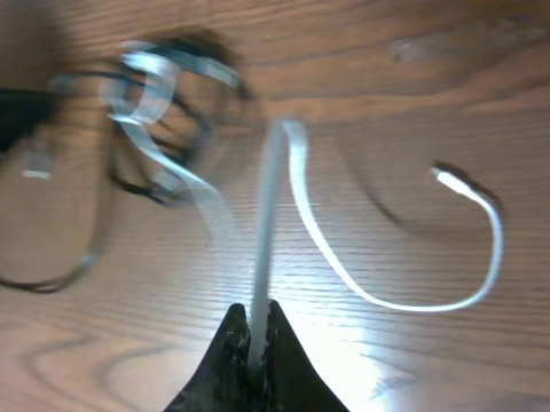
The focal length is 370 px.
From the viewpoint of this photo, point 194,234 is 11.8 in away.
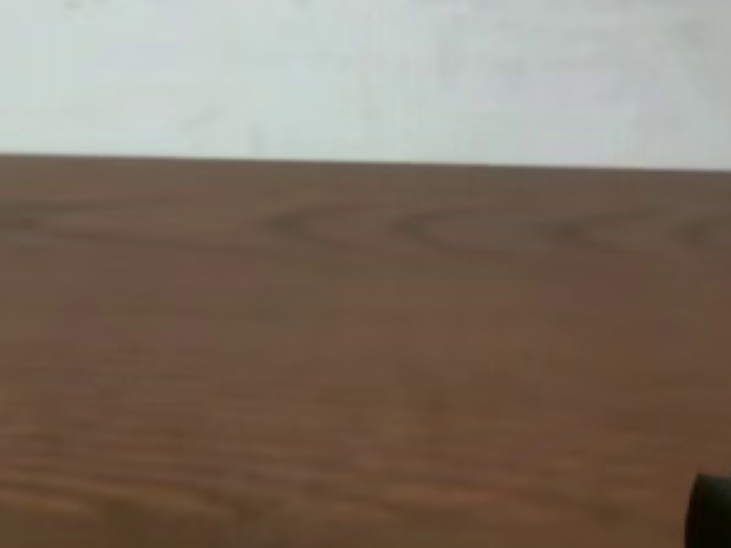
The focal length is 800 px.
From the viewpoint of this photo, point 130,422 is 15.7 in away.
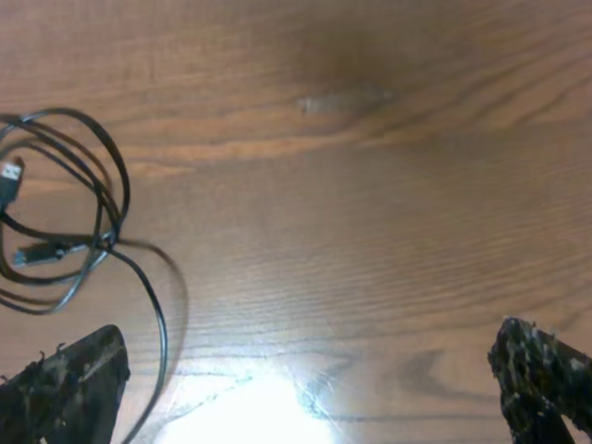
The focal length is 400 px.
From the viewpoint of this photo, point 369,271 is 13.4 in away.
